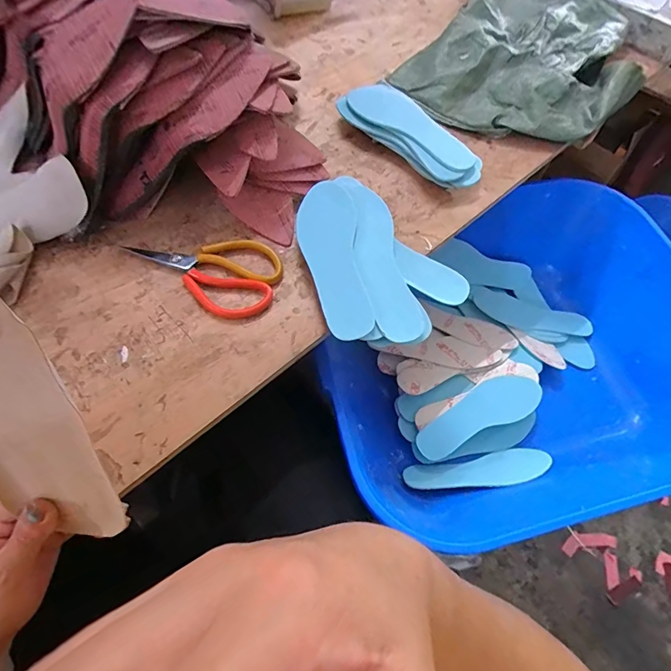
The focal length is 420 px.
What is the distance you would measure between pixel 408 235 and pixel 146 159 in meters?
0.327

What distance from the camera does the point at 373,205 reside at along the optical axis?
1.722ft

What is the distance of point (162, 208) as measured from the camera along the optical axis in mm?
534

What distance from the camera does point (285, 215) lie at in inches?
21.15

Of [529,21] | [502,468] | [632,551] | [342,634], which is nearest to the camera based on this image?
[342,634]

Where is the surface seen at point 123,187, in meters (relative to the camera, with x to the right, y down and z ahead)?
(-0.252, -0.176, 0.498)

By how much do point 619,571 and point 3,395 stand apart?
4.146 ft

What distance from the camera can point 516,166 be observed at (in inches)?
24.13

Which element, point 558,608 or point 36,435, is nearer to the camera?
point 36,435

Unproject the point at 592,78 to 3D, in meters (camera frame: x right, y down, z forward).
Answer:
(0.423, -0.423, 0.688)

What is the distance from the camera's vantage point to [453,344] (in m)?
0.704

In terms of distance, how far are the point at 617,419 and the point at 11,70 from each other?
1015 millimetres

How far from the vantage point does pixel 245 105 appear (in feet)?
1.574

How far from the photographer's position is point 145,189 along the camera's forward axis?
508 millimetres

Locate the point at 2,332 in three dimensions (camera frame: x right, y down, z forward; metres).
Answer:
(-0.164, -0.001, 0.207)

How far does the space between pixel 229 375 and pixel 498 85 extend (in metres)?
0.611

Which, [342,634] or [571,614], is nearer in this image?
[342,634]

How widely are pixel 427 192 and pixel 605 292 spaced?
0.417 meters

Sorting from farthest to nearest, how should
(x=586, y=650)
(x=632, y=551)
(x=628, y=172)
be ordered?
1. (x=628, y=172)
2. (x=632, y=551)
3. (x=586, y=650)

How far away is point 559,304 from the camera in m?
0.814

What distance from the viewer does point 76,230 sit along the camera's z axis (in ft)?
1.586

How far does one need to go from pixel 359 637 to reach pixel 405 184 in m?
0.571

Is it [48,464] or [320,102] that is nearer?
[48,464]
